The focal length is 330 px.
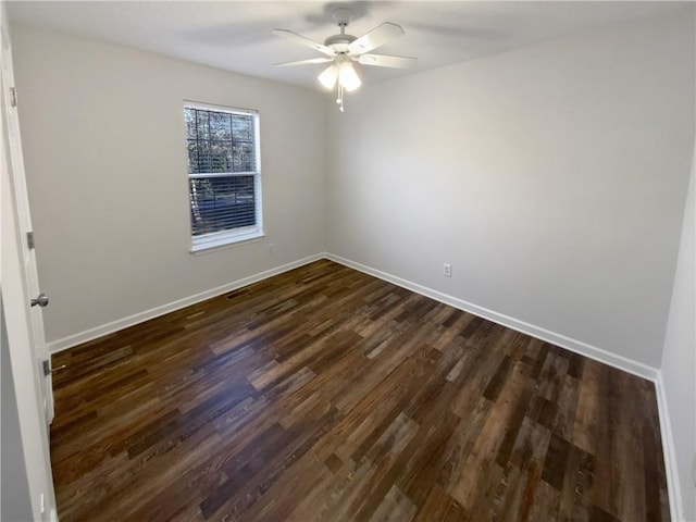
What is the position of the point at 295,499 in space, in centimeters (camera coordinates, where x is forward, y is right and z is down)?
(155, -25, 111)

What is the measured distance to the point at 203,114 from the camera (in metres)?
3.33

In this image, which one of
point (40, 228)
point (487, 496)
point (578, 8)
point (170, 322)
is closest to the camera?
point (487, 496)

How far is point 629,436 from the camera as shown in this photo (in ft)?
6.24

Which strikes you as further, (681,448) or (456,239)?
(456,239)

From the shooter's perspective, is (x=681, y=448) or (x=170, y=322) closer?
(x=681, y=448)

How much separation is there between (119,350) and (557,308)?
3594 mm

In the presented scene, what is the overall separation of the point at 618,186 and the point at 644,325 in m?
1.01

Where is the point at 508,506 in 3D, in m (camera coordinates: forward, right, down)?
(1.53, 0.73, 1.12)

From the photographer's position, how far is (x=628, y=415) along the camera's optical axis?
6.74 feet

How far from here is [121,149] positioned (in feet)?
9.05

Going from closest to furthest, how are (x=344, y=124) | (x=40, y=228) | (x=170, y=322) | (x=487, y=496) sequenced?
1. (x=487, y=496)
2. (x=40, y=228)
3. (x=170, y=322)
4. (x=344, y=124)

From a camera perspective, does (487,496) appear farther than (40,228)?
No

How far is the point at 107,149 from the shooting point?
2686 mm

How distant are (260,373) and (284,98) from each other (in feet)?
10.1

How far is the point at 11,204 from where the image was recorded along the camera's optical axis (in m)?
1.18

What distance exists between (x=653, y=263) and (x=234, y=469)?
9.60 ft

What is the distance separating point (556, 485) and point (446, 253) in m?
2.20

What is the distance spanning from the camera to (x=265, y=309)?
3.40 meters

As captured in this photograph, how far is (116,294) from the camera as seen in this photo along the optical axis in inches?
116

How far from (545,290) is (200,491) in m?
2.81

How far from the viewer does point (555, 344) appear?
280 centimetres

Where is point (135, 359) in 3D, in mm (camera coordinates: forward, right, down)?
(2562, -1634, 756)
